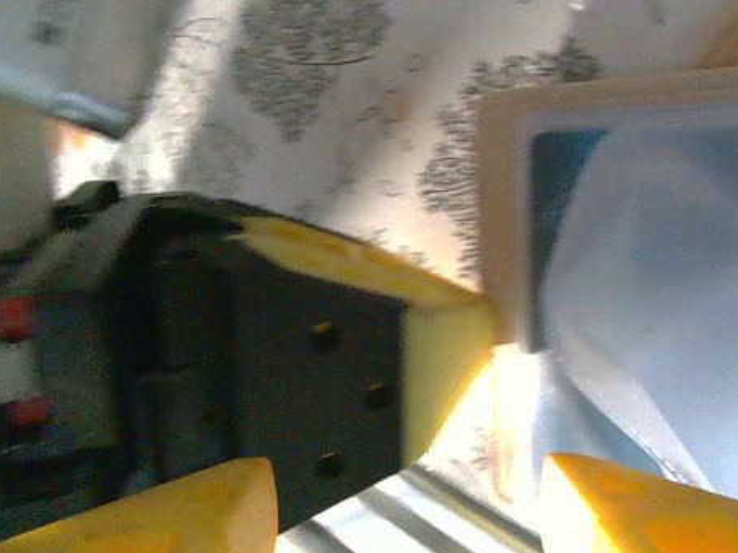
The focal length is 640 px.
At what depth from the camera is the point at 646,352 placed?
0.405 ft

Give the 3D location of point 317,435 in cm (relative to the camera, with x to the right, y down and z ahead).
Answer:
(-1.0, 3.1, 12.6)

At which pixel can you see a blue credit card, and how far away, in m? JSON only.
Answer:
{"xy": [568, 168], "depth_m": 0.136}

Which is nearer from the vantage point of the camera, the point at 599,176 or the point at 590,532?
the point at 590,532

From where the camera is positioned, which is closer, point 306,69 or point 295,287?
point 295,287

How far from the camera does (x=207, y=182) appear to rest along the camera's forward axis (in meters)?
0.249

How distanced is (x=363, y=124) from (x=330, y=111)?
0.58 inches

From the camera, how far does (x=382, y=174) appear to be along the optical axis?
0.181 m

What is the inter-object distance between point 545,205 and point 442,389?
48mm

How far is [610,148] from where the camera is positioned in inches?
4.91

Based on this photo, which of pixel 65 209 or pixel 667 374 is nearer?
pixel 667 374

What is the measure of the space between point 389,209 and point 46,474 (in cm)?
11.2

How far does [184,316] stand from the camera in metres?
0.116

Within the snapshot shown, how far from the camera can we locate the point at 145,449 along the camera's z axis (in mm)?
119

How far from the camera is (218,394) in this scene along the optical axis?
0.392 ft

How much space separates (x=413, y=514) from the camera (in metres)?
0.197

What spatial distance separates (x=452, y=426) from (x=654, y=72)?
10.6 centimetres

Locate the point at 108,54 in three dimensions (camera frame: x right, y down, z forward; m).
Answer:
(-0.041, -0.035, 0.099)
